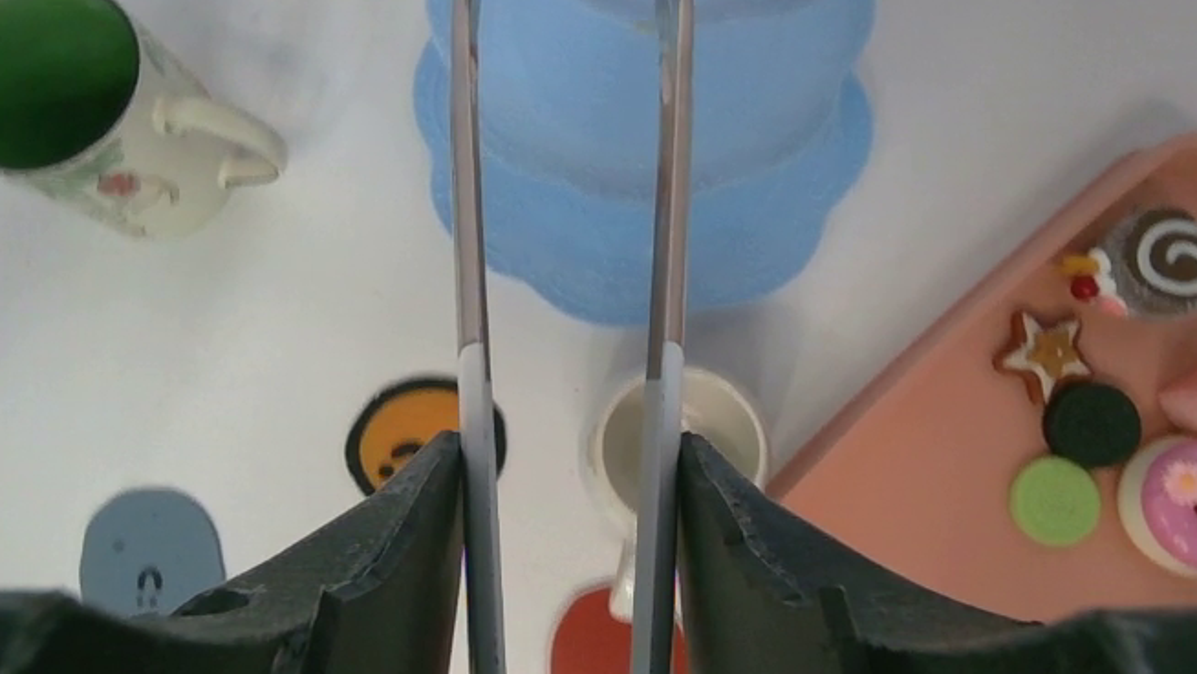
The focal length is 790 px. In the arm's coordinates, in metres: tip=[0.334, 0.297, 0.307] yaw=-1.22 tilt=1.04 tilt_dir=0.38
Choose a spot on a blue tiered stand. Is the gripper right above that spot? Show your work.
Blue tiered stand: pixel (630, 193)
Going straight down, the gripper lands at: (595, 463)
Error right in the picture ≈ 0.016 m
Error up in the picture ≈ 0.117 m
Picture right, in the arm's axes = (cos(yaw), sin(yaw)) = (cos(-1.22), sin(-1.22)) = (0.344, -0.939)
Picture up, in the arm's axes = (-sin(yaw), cos(yaw)) = (0.939, 0.344)
Move = error right × picture right + error up × picture up = 0.016 × (0.344, -0.939) + 0.117 × (0.939, 0.344) = (0.115, 0.025) m
Target = tip + move = (0.334, 0.297) + (0.115, 0.025) = (0.449, 0.322) m
Length of the move = √(0.115² + 0.025²) = 0.118 m
Lined up (within 0.02 m)? 0.118 ≥ 0.02, so no
